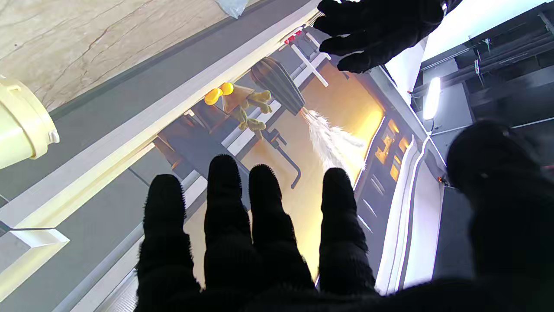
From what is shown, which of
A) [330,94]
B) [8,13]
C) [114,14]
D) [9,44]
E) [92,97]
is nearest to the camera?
[8,13]

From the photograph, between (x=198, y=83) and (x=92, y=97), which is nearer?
(x=92, y=97)

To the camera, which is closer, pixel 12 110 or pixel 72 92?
pixel 12 110

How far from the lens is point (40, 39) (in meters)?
0.25

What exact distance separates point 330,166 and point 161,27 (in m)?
0.57

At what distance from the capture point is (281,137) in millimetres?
666

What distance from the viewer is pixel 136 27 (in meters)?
0.37

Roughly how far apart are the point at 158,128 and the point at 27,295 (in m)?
0.32

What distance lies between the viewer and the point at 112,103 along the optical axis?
46.0 cm

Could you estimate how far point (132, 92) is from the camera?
486mm

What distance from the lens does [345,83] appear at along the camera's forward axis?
941 mm

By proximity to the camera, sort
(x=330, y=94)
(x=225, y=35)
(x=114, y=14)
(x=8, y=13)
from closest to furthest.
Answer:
(x=8, y=13), (x=114, y=14), (x=225, y=35), (x=330, y=94)

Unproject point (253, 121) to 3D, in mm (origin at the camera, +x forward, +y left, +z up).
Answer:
(620, 59, 88)

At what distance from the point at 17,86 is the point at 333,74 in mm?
868

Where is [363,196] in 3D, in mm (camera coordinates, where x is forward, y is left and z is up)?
(812, -301, -141)

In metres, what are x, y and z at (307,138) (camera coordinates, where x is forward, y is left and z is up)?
(0.729, -0.099, 0.055)

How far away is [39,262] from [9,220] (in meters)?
0.07

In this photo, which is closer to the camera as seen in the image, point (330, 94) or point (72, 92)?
point (72, 92)

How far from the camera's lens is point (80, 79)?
1.260 ft

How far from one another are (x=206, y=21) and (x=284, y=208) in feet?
1.65

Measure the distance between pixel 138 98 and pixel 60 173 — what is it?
0.19 metres

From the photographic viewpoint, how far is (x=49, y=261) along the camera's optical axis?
0.35 m

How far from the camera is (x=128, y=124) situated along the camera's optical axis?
463 mm
